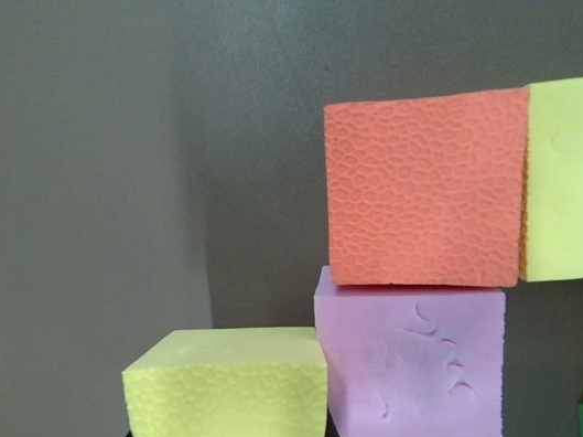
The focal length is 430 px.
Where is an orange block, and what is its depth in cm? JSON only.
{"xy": [424, 171], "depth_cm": 13.5}
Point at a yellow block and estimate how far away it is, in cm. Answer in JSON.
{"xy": [226, 403], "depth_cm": 12.2}
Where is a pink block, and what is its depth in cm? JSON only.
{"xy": [412, 352], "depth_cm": 14.8}
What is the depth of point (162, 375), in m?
0.12
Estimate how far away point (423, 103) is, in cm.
13.2
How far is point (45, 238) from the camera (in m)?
0.24
